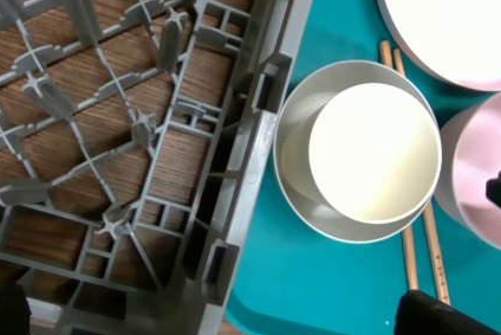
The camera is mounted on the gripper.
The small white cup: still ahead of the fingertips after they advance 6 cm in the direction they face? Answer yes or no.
yes
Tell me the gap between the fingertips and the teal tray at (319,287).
22.0 cm
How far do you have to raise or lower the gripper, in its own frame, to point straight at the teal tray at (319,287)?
down by 13.7 cm
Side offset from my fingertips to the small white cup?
right by 8.1 cm
